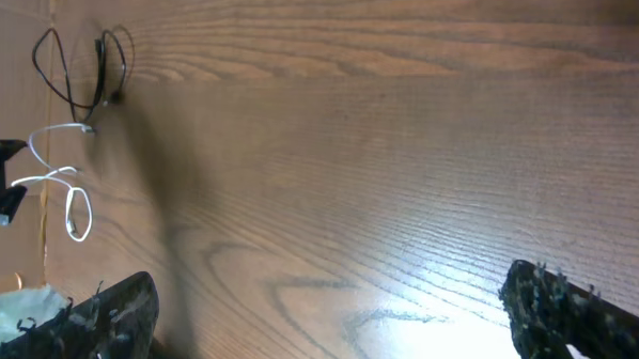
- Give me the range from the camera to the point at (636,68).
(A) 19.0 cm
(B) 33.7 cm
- A
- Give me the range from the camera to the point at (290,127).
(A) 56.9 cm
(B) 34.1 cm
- B
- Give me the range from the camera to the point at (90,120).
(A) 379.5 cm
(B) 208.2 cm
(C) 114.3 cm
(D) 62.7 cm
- D
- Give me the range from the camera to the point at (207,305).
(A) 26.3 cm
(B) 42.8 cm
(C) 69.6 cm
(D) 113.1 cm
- B
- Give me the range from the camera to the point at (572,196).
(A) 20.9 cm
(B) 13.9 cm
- A
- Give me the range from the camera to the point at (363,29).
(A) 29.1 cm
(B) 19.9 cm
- A
